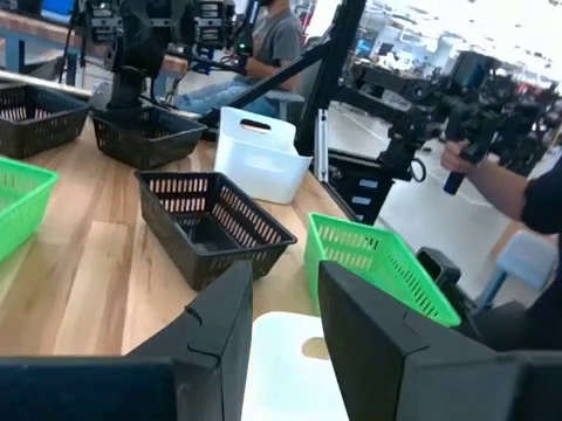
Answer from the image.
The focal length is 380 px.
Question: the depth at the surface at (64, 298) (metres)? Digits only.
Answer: 0.293

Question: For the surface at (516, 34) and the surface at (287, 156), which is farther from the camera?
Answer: surface at (516, 34)

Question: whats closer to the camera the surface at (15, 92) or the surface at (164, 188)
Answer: surface at (164, 188)

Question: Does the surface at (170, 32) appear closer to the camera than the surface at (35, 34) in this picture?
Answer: Yep

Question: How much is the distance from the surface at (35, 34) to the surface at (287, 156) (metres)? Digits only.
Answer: 1.548

